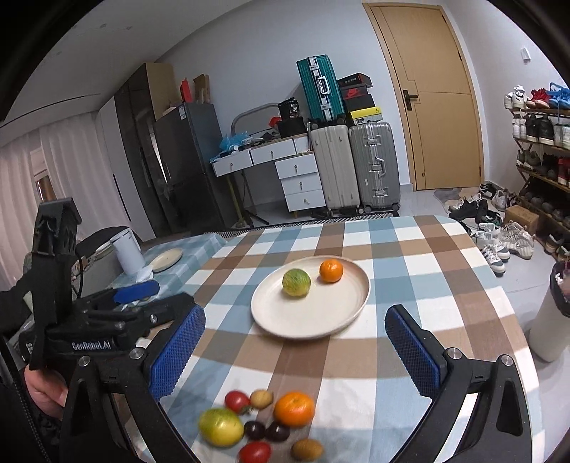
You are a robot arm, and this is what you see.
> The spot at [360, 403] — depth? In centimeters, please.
Approximately 18.8 centimeters.
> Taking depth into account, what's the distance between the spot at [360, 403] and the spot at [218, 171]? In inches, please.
approx 82.2 inches
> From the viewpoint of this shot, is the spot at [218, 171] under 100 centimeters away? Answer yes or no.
No.
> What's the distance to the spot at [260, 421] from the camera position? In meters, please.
Its depth is about 0.191 meters.
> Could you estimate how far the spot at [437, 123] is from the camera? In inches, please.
About 65.4 inches from the camera.
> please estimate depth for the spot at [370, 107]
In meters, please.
About 1.494 meters.
